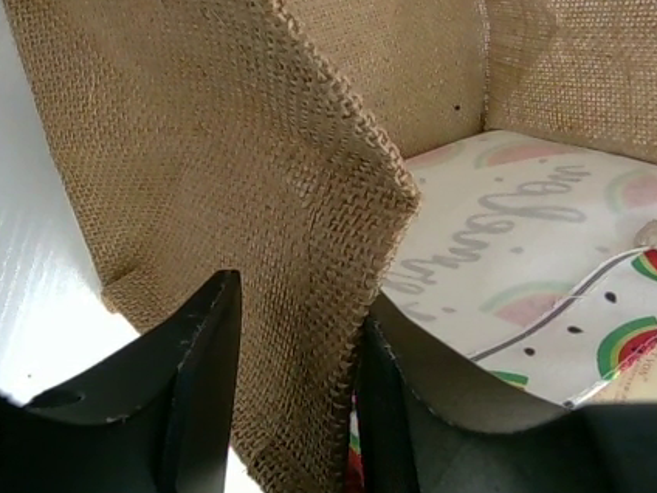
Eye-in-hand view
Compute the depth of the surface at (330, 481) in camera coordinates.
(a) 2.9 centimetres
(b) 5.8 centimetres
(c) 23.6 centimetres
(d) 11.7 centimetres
d

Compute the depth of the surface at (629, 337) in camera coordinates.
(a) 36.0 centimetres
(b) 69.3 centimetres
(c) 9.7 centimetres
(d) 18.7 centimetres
d

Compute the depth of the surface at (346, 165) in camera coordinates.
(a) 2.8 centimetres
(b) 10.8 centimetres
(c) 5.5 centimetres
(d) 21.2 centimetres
b

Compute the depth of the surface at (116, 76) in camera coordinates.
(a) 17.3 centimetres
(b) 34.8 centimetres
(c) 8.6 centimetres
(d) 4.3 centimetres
a

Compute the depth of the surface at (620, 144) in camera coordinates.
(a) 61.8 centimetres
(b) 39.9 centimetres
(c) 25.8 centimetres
c

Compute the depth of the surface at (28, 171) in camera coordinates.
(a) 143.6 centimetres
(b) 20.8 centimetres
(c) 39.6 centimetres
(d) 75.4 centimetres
b

